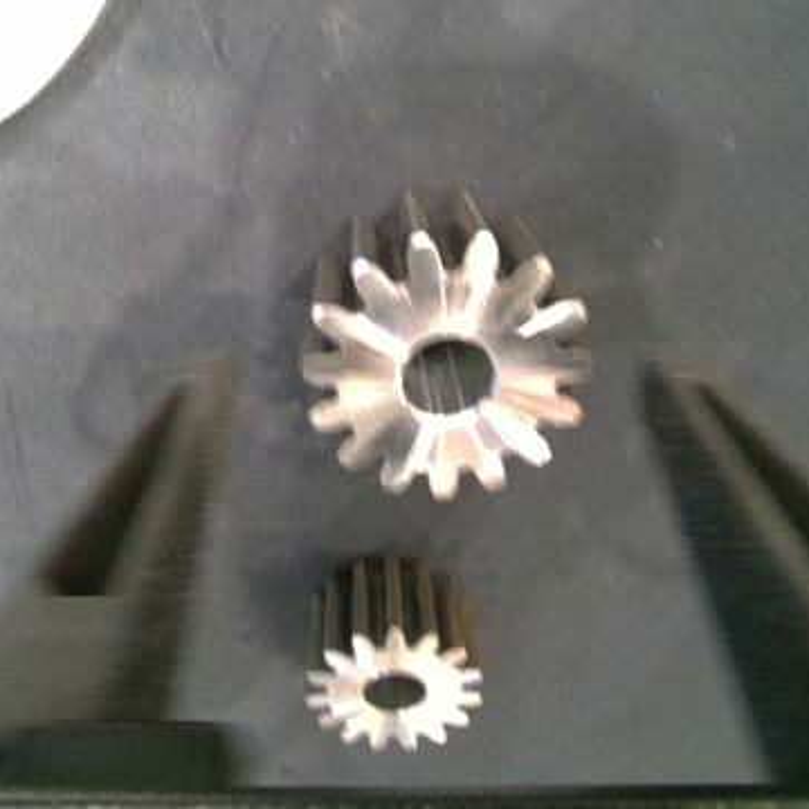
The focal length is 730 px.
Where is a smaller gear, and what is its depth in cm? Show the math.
Pixel: (394, 688)
Endpoints: (395, 558), (395, 738)
Size in the image = 738 − 558 = 180 px
Actual size ≈ 4.4 cm
Depth = focal length × actual size / size in the image = 730 × 4.4 / 180 = 17.8 cm
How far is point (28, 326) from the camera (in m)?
0.152
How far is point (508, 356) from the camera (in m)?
0.123
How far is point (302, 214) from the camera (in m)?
0.141
